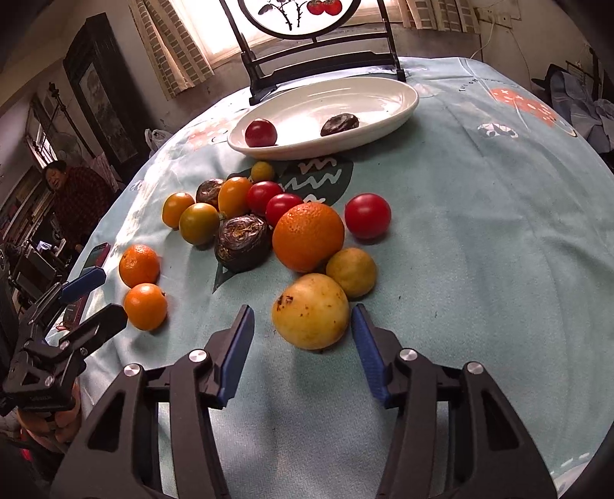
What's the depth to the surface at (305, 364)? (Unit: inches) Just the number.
4.6
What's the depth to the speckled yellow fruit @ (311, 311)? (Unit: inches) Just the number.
4.1
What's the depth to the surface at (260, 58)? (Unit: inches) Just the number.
17.0
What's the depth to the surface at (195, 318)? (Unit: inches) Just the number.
6.2
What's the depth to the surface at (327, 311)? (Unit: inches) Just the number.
4.1
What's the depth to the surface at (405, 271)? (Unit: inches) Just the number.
5.2
